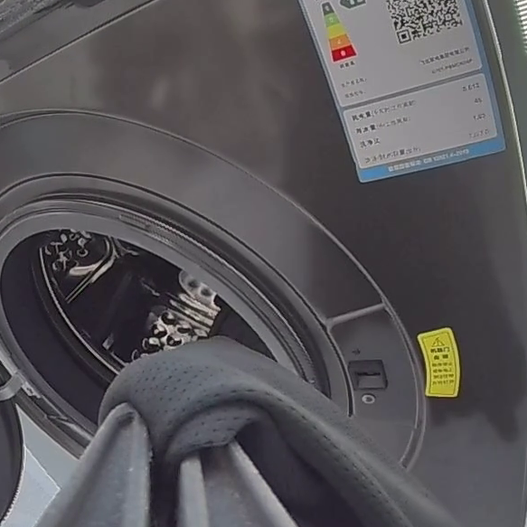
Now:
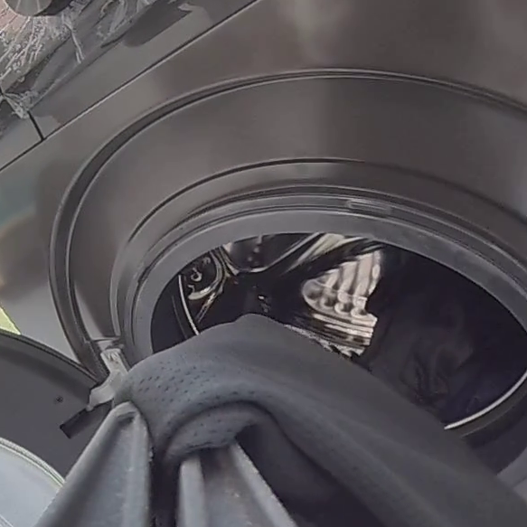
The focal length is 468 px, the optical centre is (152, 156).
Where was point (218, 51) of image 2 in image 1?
[28, 86]
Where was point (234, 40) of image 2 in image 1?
[37, 80]
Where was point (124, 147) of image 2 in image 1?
out of view
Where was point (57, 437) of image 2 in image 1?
out of view
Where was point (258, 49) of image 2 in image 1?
[52, 90]
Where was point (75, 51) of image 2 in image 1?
out of view
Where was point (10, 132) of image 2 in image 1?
out of view
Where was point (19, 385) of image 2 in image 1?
out of view
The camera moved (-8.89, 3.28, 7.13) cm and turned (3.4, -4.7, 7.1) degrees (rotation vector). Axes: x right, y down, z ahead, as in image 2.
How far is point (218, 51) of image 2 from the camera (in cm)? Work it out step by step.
Same point in image 1: (28, 86)
Lens distortion: small
Corrected for the turn = (28, 86) rotated by (-3.4, 4.7, -7.1) degrees = (63, 128)
Parallax in x = 63 − 218 = -155 px
Pixels from centre = 63 − 152 = -89 px
Depth = (focal length × move right − pixels from centre × move ahead) / parallax = (468 × (-8.89) − (-89) × 7.13) / (-155) = (-4160.52 − (-634.57)) / (-155) = -3525.95 / (-155) = 22.7 cm
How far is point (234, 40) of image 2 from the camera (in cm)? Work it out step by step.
Same point in image 1: (37, 80)
Lens distortion: small
Corrected for the turn = (37, 80) rotated by (-3.4, 4.7, -7.1) degrees = (71, 121)
Parallax in x = 71 − 234 = -163 px
Pixels from centre = 71 − 152 = -81 px
Depth = (focal length × move right − pixels from centre × move ahead) / parallax = (468 × (-8.89) − (-81) × 7.13) / (-163) = (-4160.52 − (-577.53)) / (-163) = -3582.99 / (-163) = 22.0 cm
